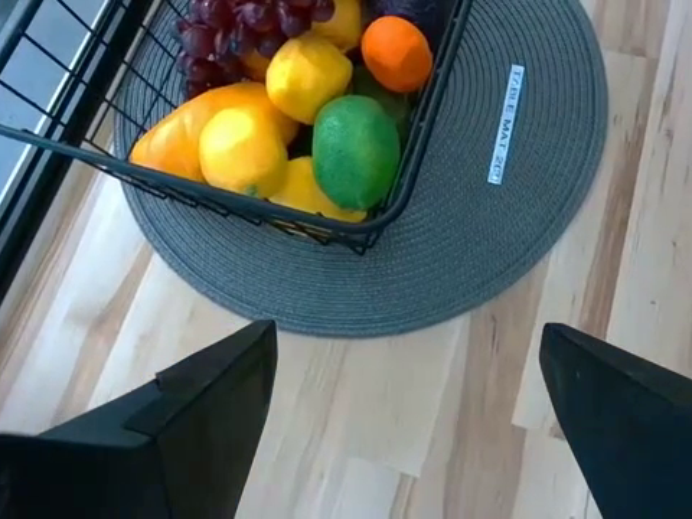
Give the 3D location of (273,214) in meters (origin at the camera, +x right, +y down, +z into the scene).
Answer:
(-0.030, -0.019, 0.199)

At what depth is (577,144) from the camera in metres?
0.313

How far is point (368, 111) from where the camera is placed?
25.0 cm

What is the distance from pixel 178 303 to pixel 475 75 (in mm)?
268

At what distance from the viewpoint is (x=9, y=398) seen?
1.069 ft

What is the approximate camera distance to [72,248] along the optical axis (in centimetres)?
35.1

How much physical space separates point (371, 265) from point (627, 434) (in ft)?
0.793

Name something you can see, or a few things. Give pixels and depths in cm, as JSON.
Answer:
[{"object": "basket", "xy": [201, 87], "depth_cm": 32.0}, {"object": "mat", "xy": [489, 216], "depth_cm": 30.9}]

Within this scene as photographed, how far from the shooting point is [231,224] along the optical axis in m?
0.335

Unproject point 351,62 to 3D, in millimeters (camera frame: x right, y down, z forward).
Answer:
(4, -127, 302)

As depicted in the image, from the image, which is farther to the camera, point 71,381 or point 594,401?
point 71,381

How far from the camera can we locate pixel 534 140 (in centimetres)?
31.9

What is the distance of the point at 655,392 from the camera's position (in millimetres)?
68

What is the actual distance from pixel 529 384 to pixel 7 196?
386 millimetres

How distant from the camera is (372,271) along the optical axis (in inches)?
12.26

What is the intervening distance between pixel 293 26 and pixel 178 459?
26.4 cm

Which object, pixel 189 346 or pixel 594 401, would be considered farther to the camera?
pixel 189 346

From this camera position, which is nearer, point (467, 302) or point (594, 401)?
point (594, 401)
